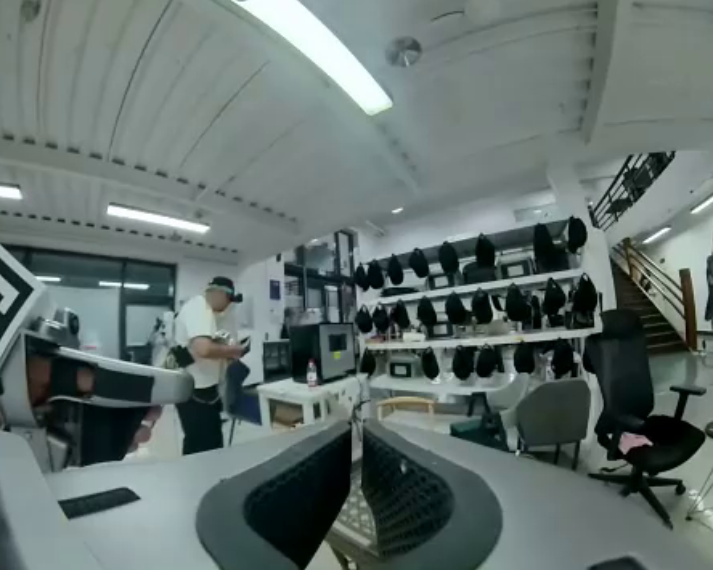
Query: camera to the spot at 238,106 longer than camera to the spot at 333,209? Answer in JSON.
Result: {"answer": false}
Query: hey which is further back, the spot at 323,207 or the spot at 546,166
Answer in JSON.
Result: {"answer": "spot at 323,207"}
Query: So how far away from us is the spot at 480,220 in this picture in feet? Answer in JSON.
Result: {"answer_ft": 20.5}
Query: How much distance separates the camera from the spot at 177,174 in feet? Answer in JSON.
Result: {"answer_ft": 6.9}
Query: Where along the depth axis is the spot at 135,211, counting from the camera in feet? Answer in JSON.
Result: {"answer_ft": 6.7}
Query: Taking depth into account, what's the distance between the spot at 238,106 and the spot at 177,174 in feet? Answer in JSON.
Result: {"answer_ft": 3.8}
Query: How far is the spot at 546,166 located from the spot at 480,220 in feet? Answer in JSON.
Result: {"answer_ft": 14.8}
